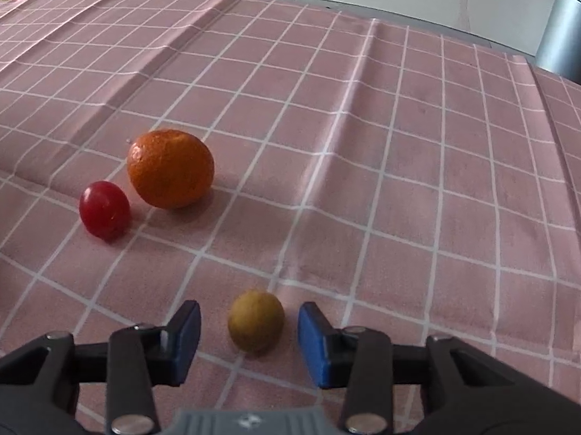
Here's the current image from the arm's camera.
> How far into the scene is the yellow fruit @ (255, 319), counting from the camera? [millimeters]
159mm
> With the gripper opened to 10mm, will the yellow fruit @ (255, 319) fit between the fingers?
No
